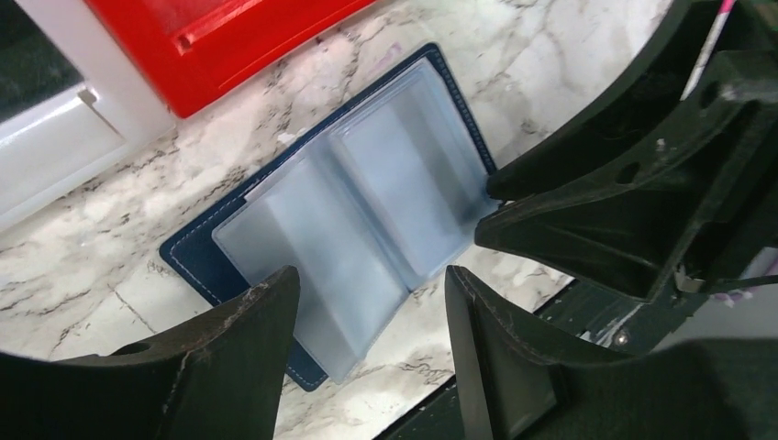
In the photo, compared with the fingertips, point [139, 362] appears lower.
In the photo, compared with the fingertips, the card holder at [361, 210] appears higher.
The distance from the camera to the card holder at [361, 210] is 7 inches.
